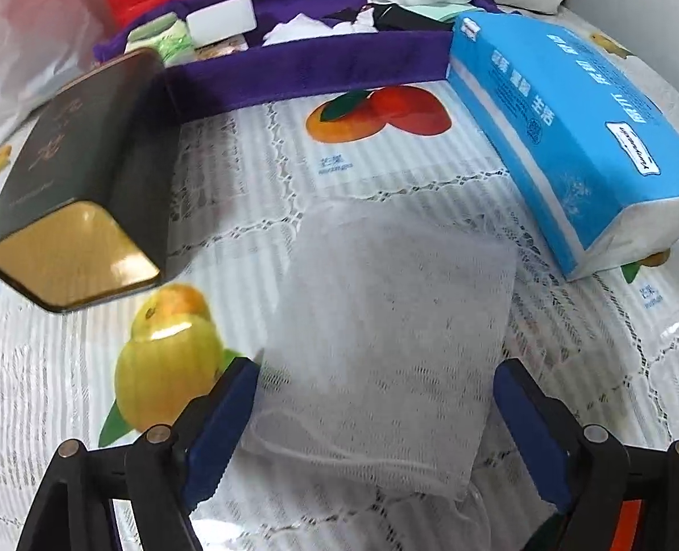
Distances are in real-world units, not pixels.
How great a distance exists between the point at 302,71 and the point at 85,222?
0.490 feet

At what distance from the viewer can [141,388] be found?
0.392 feet

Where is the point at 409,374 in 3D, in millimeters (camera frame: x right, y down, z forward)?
(24, 35, 117)

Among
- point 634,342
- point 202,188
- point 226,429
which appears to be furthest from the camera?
point 202,188

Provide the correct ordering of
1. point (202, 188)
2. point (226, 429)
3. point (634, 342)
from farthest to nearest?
1. point (202, 188)
2. point (634, 342)
3. point (226, 429)

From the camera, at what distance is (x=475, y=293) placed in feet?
0.426

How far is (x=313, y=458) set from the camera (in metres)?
0.105

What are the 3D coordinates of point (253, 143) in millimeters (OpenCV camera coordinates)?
(-49, -72, 179)

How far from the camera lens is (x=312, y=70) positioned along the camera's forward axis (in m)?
0.184

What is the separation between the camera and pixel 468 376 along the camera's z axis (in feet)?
0.376

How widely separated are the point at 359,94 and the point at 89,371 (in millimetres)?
211

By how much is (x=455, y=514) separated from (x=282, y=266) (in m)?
0.115

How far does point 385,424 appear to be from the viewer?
109mm

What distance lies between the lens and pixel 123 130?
4.43 inches

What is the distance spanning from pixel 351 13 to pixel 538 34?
19.0cm

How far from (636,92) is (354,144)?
157 mm

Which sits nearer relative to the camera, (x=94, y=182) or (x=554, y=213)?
(x=94, y=182)

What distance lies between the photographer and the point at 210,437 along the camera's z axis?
0.077 metres

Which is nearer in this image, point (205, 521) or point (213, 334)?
point (205, 521)

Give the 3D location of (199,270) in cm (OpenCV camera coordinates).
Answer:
(-6.1, -0.2, 14.4)

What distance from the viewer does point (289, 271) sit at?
0.140 meters

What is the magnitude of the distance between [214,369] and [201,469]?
5.6 cm

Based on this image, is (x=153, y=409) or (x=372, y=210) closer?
(x=153, y=409)
